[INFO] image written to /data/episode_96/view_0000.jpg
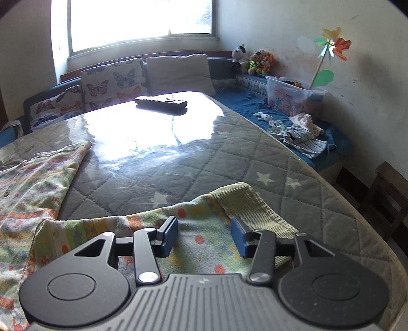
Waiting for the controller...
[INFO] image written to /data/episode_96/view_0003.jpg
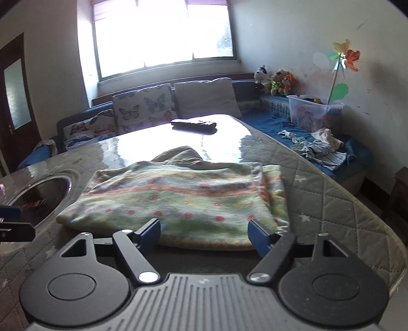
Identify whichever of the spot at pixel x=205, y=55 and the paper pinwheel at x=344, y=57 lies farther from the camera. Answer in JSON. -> {"estimate": "spot at pixel x=205, y=55"}
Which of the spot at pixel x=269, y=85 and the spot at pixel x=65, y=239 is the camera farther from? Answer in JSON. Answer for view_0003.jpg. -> {"estimate": "spot at pixel x=269, y=85"}
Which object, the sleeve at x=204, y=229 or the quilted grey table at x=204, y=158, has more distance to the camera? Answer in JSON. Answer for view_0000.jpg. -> {"estimate": "quilted grey table"}
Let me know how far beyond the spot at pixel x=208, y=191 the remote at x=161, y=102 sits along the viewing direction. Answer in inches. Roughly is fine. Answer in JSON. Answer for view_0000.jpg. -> {"estimate_in": 9}
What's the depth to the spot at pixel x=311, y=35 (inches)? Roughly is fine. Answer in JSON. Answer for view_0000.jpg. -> {"estimate_in": 39}
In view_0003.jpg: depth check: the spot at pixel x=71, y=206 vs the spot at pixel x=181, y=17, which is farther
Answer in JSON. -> {"estimate": "spot at pixel x=181, y=17"}
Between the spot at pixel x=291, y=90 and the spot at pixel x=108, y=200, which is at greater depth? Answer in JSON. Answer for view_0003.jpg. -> {"estimate": "spot at pixel x=291, y=90"}
